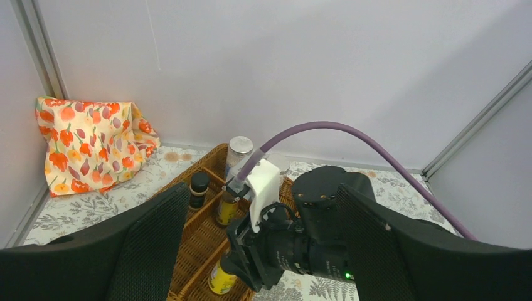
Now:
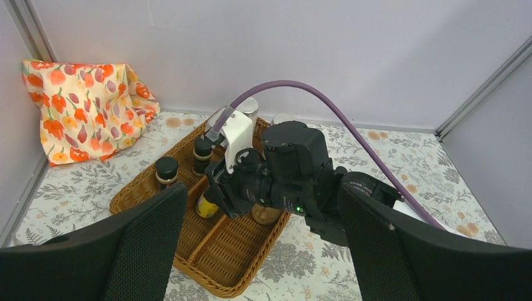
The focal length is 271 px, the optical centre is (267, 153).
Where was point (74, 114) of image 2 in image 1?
[80, 148]
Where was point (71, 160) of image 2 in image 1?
[72, 191]
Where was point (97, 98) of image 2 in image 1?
[102, 134]
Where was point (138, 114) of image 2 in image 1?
[139, 149]
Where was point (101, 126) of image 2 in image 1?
[104, 160]
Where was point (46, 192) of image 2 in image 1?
[44, 223]
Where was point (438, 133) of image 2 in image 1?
[424, 173]
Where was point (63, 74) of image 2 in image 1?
[73, 111]
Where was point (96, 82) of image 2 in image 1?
[103, 119]
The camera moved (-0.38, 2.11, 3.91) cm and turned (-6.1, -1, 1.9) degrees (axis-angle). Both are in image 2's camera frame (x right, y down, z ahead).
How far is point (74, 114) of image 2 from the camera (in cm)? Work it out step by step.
In image 1: (80, 148)
Lens distortion: small
Without the rotation = (80, 148) rotated by (6.1, 1, -1.9) degrees = (85, 125)
Parallax in x = 85 − 74 = 11 px
Pixels from centre = 85 − 267 = -182 px
Depth = (focal length × move right − pixels from centre × move ahead) ÷ parallax = (271 × (-0.38) − (-182) × 3.91) ÷ 11 = (-102.98 − (-711.62)) ÷ 11 = 608.64 ÷ 11 = 55.3 cm
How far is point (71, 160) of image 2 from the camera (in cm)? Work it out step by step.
In image 1: (72, 191)
Lens distortion: small
Without the rotation = (72, 191) rotated by (6.1, 1, -1.9) degrees = (82, 168)
Parallax in x = 82 − 71 = 11 px
Pixels from centre = 82 − 267 = -185 px
Depth = (focal length × move right − pixels from centre × move ahead) ÷ parallax = (271 × (-0.38) − (-185) × 3.91) ÷ 11 = (-102.98 − (-723.35)) ÷ 11 = 620.37 ÷ 11 = 56.4 cm
